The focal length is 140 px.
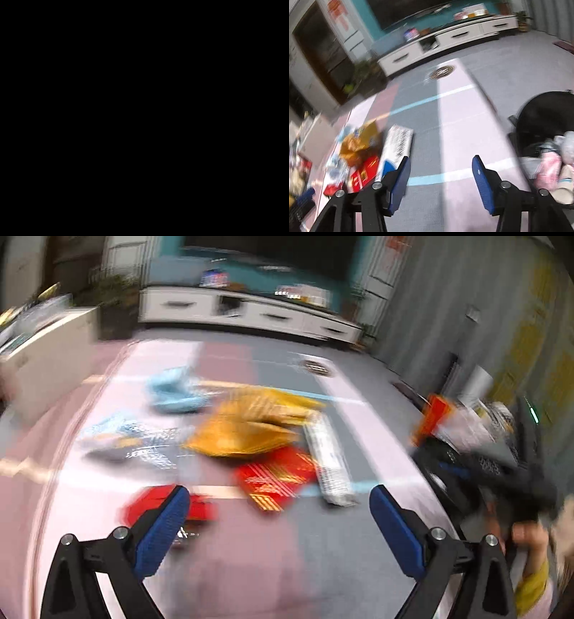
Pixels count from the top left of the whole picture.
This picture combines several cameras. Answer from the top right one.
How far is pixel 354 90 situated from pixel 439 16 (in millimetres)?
2378

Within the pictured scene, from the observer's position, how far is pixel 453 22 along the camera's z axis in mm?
1587

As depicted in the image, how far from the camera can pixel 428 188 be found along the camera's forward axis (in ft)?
0.63

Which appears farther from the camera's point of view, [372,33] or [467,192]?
[372,33]

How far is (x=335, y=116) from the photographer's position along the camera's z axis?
228.5 cm

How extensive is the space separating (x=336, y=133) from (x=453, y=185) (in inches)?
22.08

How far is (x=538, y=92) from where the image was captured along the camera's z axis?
2.348 feet

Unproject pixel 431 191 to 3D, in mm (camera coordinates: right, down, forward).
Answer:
(-1, 114, 187)

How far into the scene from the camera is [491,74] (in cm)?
105.7

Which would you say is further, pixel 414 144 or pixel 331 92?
pixel 331 92

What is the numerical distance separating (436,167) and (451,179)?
37 millimetres

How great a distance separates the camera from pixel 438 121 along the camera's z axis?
286 mm

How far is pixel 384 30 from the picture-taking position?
66.06 inches

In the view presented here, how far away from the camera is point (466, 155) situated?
0.21 metres

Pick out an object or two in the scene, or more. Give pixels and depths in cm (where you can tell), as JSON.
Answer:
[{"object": "round dark badge", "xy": [443, 72], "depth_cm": 44.0}, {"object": "pink soft packet", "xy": [548, 168]}, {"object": "round black bin", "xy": [565, 113]}, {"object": "paper cup", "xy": [566, 191]}]

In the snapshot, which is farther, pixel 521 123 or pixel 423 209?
pixel 521 123

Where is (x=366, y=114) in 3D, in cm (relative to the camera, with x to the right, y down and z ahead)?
(-24.1, -0.7, 47.1)

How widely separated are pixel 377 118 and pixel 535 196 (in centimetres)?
43.3
